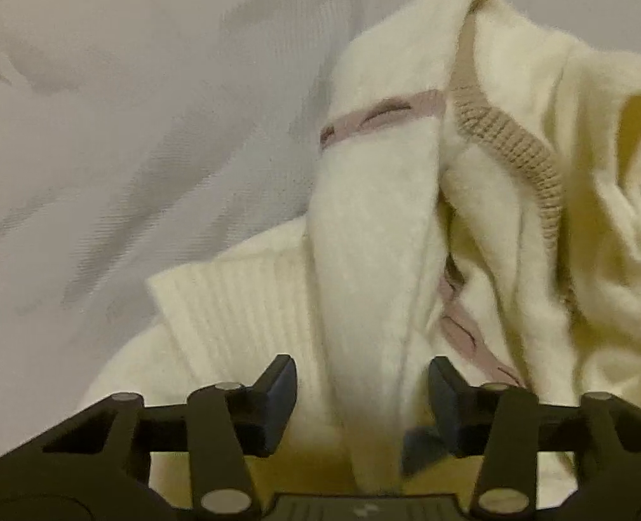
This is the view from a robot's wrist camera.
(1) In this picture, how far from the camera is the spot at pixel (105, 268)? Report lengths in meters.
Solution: 0.211
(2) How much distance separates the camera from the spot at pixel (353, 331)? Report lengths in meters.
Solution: 0.153
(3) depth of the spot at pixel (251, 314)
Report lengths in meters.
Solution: 0.188
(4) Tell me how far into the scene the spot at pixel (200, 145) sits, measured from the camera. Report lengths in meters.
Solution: 0.209
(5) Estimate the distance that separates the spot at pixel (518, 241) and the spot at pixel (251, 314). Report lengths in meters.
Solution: 0.115
